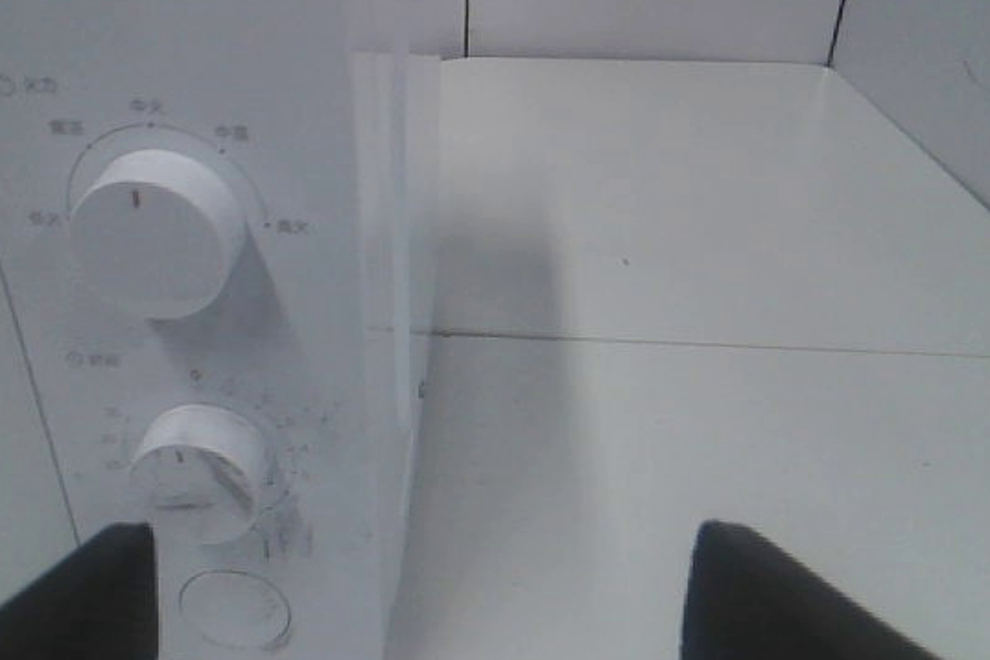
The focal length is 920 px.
(1) In this shot, which object is farther from the gripper's fingertips, the microwave @ [135, 168] or the small round button @ [233, 607]?
Solution: small round button
(2) Is the knob @ [159, 227] to the left of the parallel jaws? Reply YES or NO.
Solution: YES.
(3) Which way in the image, up or down, should the robot move the knob @ [159, 227] to put it at the small round button @ [233, 607]?
Solution: down
